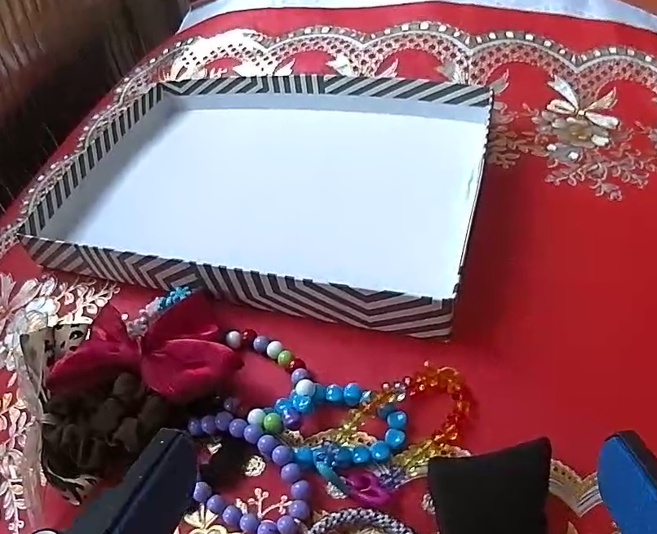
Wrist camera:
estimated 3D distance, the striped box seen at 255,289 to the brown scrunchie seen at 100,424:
11.3 cm
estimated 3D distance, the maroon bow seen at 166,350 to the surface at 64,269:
15.2 cm
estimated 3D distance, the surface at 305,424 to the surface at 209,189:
21.6 cm
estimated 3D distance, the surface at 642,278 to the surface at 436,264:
13.3 cm
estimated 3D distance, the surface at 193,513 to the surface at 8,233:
34.5 cm
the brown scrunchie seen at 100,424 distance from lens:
23.5 cm
